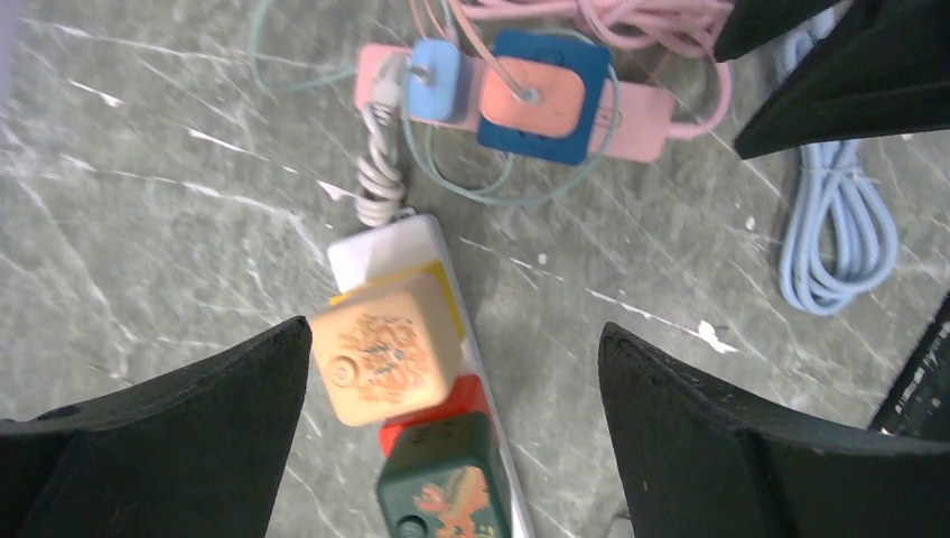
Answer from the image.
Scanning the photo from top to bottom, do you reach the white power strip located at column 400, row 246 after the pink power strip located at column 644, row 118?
yes
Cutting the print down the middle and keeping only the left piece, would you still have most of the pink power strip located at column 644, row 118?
no
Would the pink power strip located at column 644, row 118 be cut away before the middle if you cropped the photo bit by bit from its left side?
no
